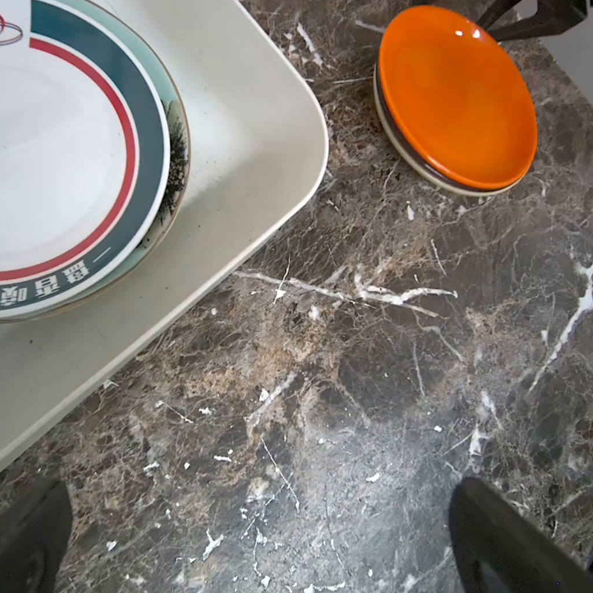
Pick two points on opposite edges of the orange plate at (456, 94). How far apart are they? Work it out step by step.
Real span ≈ 15.5 cm
Edge pixels: (392, 21), (523, 174)
Apparent span = √((523 − 392)² + (174 − 21)²) = 201 px
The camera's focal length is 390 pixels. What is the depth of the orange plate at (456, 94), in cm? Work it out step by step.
Distance from the camera = focal length × real span ÷ apparent span = 390 × 15.5 ÷ 201 = 30.1 cm
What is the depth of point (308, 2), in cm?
32.7
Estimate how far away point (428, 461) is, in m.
0.257
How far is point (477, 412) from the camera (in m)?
0.275
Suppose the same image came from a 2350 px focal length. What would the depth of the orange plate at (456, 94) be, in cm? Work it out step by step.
Distance from the camera = focal length × real span ÷ apparent span = 2350 × 15.5 ÷ 201 = 181.2 cm
